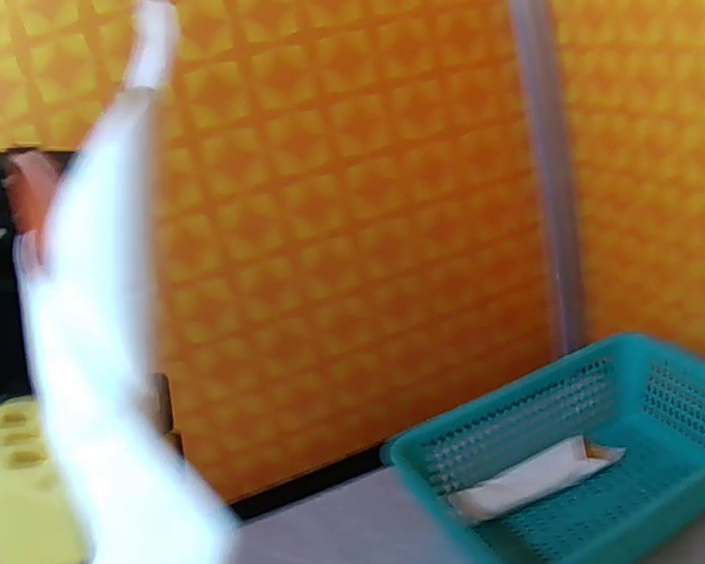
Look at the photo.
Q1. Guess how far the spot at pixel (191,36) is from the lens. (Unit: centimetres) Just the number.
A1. 69.1

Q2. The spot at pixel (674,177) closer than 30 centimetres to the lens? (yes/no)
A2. No.

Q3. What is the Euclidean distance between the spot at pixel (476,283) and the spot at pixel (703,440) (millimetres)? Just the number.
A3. 360

